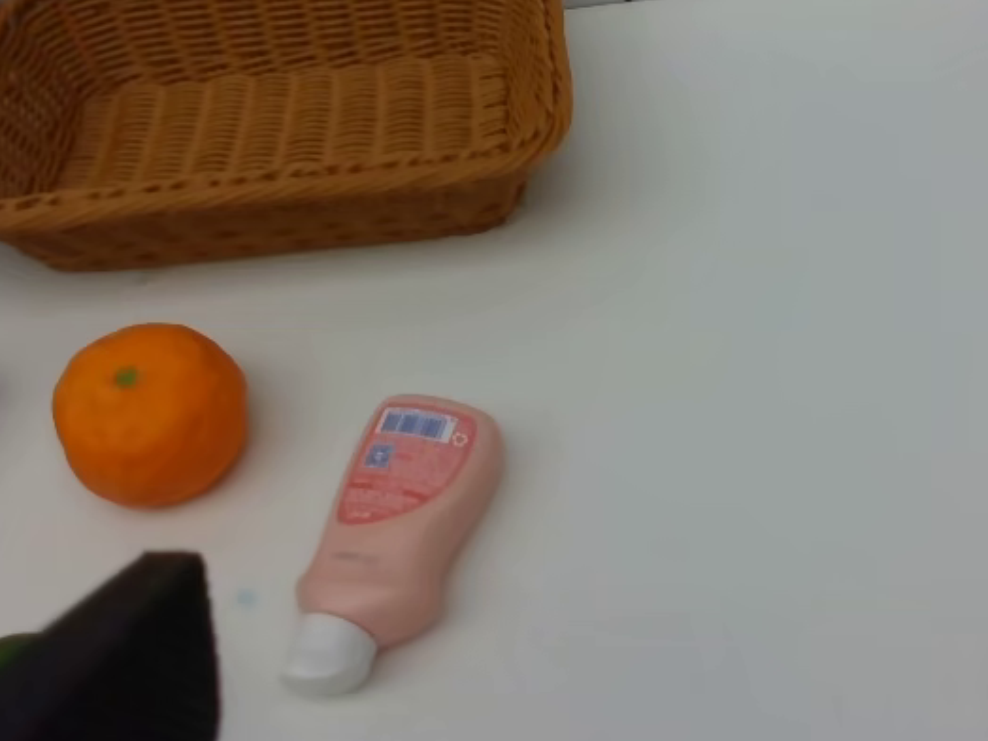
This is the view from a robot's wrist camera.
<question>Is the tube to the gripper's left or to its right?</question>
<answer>left</answer>
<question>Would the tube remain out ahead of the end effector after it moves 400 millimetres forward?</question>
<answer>no</answer>
